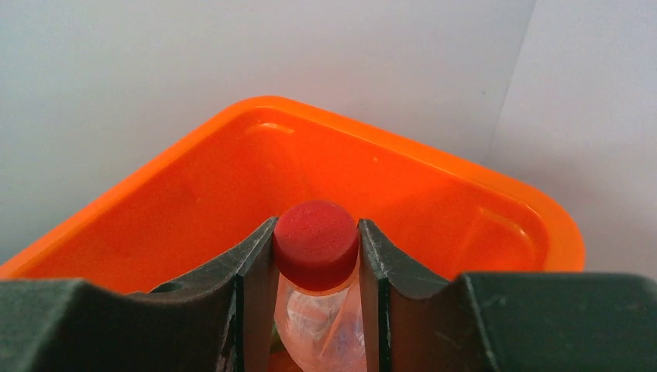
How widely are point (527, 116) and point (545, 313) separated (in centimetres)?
46.1

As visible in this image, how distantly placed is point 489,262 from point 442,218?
0.047 m

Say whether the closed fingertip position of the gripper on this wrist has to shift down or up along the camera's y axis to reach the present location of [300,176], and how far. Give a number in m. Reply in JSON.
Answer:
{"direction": "up", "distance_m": 0.027}

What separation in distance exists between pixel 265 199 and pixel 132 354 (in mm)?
345

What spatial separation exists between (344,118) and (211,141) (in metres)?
0.120

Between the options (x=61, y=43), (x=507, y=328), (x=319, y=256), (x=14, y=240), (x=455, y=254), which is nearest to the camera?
(x=507, y=328)

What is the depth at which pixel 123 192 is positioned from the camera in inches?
10.01

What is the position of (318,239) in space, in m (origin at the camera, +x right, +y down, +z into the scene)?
(-0.006, 0.019, 0.119)

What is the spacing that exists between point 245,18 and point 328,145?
0.517ft

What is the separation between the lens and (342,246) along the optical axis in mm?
116

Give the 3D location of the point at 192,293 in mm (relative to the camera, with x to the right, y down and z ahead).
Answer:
(-29, 22, 68)

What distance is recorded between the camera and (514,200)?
0.219 meters

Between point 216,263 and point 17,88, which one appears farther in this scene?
point 17,88

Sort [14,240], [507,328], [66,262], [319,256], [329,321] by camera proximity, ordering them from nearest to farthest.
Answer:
[507,328] < [319,256] < [329,321] < [66,262] < [14,240]

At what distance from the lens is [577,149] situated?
0.355m

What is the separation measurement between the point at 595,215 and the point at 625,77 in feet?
0.473

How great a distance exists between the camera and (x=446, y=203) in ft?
0.846

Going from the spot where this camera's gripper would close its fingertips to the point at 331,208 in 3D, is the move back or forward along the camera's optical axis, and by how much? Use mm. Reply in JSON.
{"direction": "back", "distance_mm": 23}

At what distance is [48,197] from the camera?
1.431 feet

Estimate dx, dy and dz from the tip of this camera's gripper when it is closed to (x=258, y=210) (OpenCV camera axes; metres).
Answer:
(-0.081, 0.011, 0.233)

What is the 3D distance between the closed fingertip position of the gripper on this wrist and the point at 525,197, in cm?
14.8

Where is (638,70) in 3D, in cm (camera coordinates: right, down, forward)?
(25.2, -9.5, 27.6)

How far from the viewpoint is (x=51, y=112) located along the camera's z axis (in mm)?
361

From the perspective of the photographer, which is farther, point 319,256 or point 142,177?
point 142,177

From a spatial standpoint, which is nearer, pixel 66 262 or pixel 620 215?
pixel 66 262

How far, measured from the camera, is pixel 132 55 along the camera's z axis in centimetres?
33.7

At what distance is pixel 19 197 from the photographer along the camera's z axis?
1.403ft
